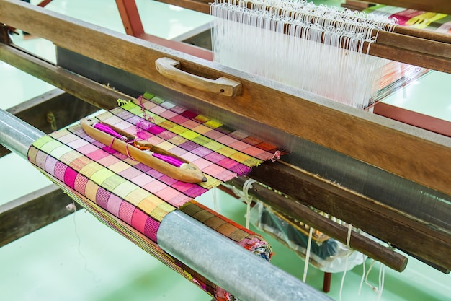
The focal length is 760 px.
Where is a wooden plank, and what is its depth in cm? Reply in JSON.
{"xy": [324, 224], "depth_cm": 194.0}
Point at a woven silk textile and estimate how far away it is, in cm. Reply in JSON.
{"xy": [136, 177], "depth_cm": 169.4}
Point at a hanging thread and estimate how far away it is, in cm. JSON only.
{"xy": [307, 254], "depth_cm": 205.4}
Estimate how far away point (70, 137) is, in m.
1.850
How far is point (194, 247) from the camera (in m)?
1.474
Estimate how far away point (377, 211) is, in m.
1.642
